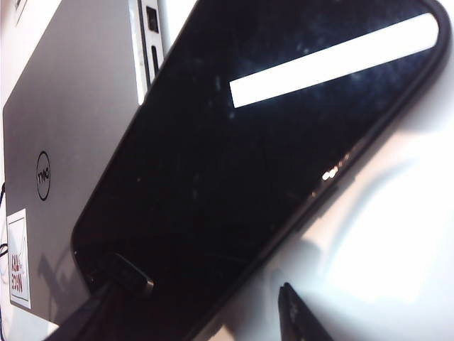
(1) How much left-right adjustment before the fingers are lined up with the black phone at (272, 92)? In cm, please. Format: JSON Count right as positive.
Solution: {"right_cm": 2.0}
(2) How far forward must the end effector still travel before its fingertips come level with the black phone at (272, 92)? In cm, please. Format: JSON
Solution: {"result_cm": 3.0}
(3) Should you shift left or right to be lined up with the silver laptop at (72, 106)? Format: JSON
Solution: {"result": "left"}
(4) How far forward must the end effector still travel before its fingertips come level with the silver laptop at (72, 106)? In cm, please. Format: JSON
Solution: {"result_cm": 14.0}
